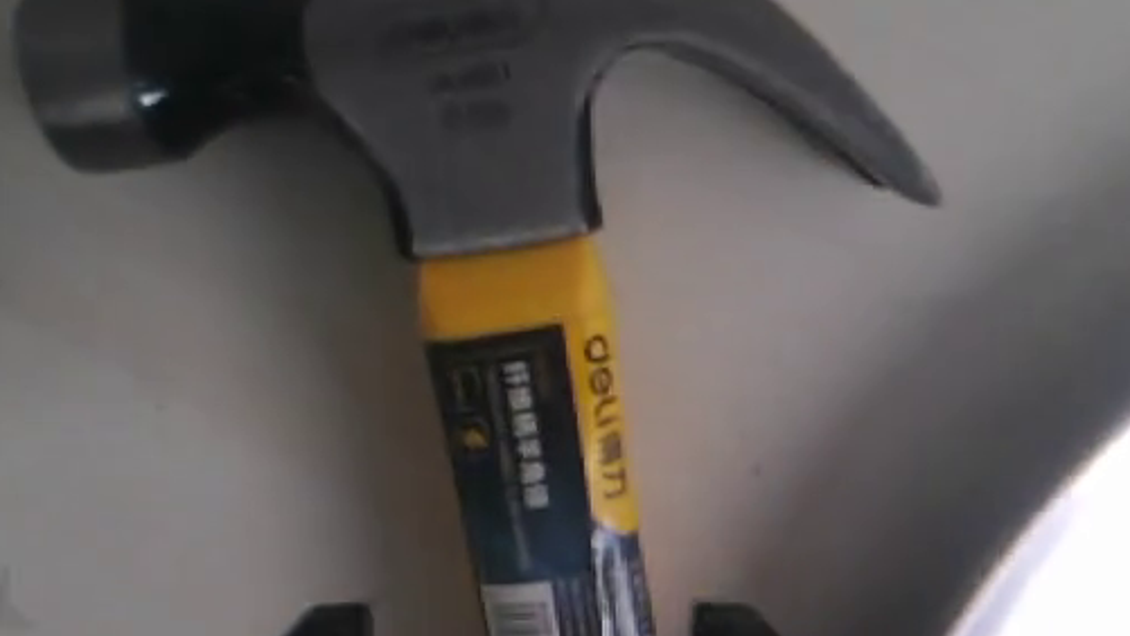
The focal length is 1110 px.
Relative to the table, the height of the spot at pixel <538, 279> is twenty-four millimetres.
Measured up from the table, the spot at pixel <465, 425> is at twenty-one millimetres.
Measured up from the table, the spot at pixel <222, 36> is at twenty-two millimetres.
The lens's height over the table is one hundred fifty-six millimetres.
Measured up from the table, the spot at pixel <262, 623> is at zero millimetres.
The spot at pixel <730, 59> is nineteen millimetres above the table.
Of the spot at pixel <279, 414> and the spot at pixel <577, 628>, the spot at pixel <577, 628> is higher.
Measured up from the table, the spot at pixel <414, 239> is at twenty-four millimetres.
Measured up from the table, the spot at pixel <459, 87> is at twenty-five millimetres.
